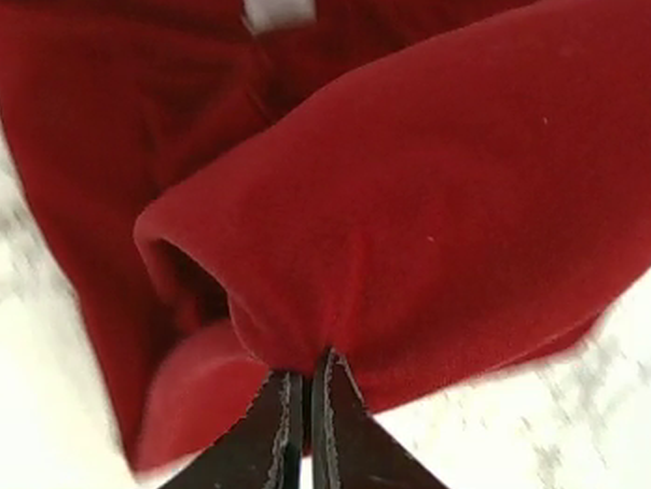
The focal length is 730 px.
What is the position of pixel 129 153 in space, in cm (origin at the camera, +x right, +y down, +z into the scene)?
(-7.1, -3.3, 26.6)

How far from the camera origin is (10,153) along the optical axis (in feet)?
0.82

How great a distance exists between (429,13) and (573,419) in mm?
250

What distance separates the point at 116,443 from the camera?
303mm

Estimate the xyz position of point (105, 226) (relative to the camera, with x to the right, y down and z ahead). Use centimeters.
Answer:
(-8.1, -0.6, 26.9)

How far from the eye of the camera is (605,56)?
6.74 inches

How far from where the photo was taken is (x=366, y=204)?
0.15 m

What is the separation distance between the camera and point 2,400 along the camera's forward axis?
10.94 inches

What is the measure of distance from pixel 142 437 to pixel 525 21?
215 mm

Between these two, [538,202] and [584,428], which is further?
[584,428]

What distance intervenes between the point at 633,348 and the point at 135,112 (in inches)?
12.37

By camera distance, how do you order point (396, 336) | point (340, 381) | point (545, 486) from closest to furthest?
point (340, 381), point (396, 336), point (545, 486)

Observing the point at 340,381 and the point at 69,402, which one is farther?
the point at 69,402

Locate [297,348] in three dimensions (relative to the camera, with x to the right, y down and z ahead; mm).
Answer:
(-5, 19, 135)

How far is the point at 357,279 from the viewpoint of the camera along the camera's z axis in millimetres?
145

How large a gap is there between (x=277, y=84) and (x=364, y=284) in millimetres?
150

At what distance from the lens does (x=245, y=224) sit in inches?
5.79

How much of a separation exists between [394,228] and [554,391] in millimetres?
292

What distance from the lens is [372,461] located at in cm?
8.7

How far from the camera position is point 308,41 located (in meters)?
0.28

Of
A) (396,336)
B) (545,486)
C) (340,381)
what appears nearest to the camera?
(340,381)

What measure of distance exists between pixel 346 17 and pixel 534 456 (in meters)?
0.27

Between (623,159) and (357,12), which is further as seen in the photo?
(357,12)
